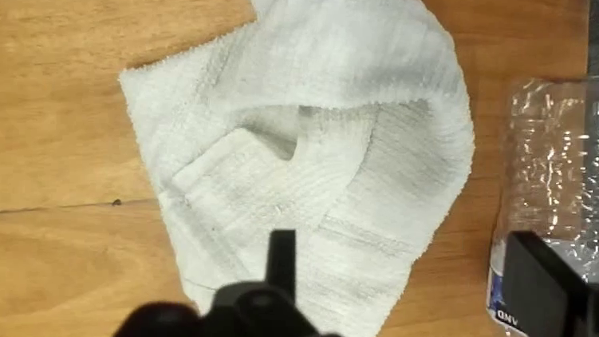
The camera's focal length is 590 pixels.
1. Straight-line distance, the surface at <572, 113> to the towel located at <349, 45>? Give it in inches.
6.0 inches
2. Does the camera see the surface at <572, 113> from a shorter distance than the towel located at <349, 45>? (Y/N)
N
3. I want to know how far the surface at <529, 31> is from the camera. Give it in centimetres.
35.6 centimetres
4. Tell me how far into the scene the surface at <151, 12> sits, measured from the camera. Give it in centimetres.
35.1 centimetres
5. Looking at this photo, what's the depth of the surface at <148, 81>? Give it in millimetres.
359 millimetres
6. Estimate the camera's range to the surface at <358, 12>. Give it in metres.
0.318 metres
